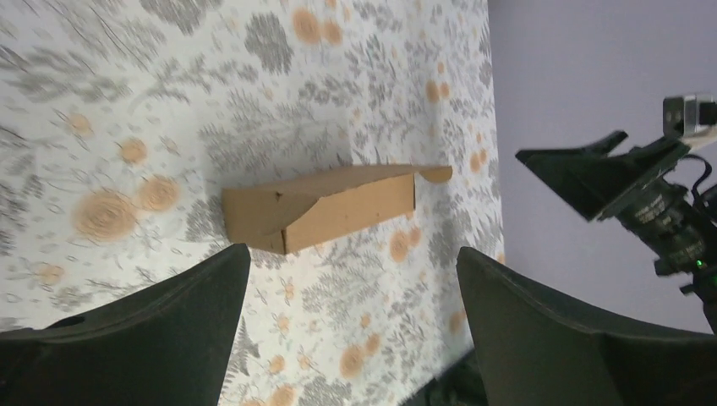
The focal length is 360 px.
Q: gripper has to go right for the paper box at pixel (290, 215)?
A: no
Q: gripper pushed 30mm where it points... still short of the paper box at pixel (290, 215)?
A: yes
